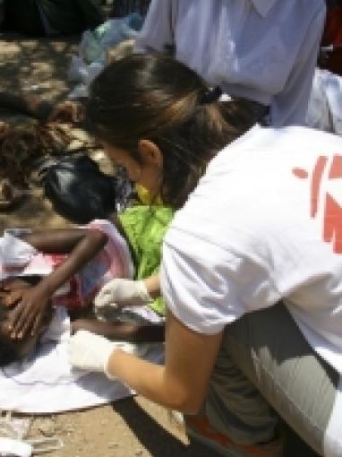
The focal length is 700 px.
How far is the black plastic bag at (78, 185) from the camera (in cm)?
302.1
